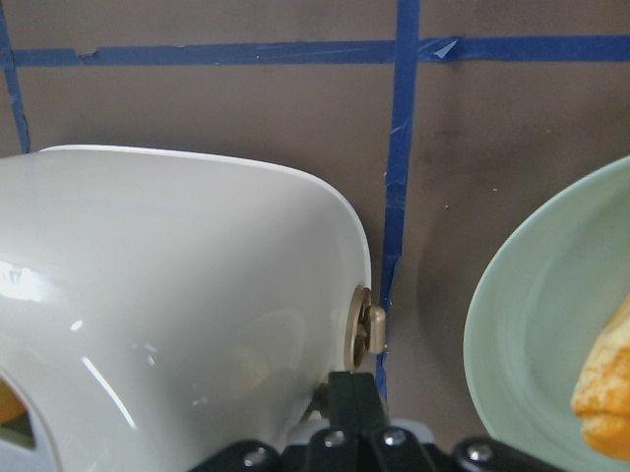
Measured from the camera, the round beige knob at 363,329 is 0.21 m away.
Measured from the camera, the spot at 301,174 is 0.23 m away.
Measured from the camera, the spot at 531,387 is 0.24 m away.
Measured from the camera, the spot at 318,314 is 0.17 m away.
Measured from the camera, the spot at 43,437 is 0.12 m away.
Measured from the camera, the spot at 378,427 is 0.12 m away.
